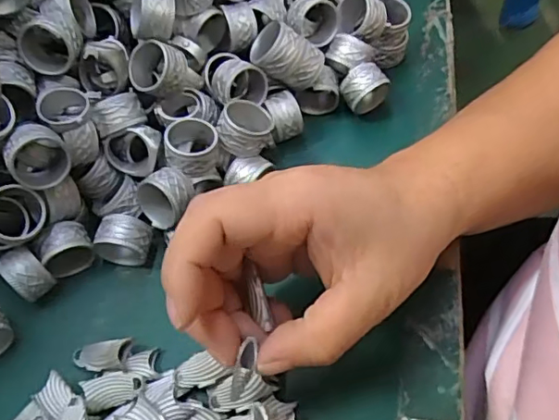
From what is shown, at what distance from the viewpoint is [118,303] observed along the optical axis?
0.283 meters

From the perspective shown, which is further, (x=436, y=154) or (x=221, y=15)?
(x=221, y=15)

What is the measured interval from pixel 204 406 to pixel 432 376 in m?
0.105

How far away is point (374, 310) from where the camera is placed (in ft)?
0.676

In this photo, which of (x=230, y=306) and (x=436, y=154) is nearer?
(x=230, y=306)

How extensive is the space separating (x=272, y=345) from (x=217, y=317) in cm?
2.3

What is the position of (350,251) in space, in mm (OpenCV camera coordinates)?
(26, 15, 204)

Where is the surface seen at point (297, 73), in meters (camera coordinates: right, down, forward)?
(0.010, -0.076, 0.304)

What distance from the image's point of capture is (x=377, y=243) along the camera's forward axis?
20.6 centimetres

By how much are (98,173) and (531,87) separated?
0.757 feet

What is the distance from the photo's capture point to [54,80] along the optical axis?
285 mm

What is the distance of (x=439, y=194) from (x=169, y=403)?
0.490ft

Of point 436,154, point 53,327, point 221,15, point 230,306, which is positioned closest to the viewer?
point 230,306

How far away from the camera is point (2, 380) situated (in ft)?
0.874

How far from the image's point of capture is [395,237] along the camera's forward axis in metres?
0.209

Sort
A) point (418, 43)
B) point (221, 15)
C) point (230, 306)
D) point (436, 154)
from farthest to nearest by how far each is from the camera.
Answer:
1. point (418, 43)
2. point (221, 15)
3. point (436, 154)
4. point (230, 306)

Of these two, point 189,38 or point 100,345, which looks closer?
point 100,345

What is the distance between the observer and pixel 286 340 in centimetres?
20.7

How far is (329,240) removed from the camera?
0.662ft

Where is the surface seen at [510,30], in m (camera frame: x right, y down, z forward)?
(0.538, -0.417, 1.273)

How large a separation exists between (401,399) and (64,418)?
14.8 cm

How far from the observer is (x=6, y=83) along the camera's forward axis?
26.4 cm
